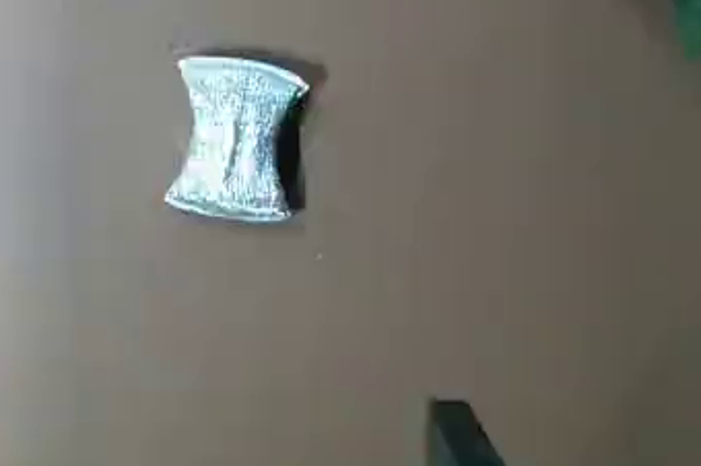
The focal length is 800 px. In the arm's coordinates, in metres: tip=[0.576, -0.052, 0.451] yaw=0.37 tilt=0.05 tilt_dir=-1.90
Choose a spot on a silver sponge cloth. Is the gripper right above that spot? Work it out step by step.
Silver sponge cloth: at (240, 143)
Spot straight below the gripper: (249, 114)
Error right in the picture ≈ -0.007 m
Error up in the picture ≈ -0.022 m
Picture right, in the arm's axes = (cos(yaw), sin(yaw)) = (cos(0.37), sin(0.37)) = (0.932, 0.362)
Picture up, in the arm's axes = (-sin(yaw), cos(yaw)) = (-0.362, 0.932)
Move = error right · picture right + error up · picture up = -0.007 · (0.932, 0.362) + (-0.022) · (-0.362, 0.932) = (0.001, -0.023) m
New position = tip + move = (0.576, -0.052) + (0.001, -0.023) = (0.577, -0.075) m
Length of the move = √(0.001² + (-0.023)²) = 0.023 m
Lined up (within 0.02 m)? 0.023 ≥ 0.02, so no
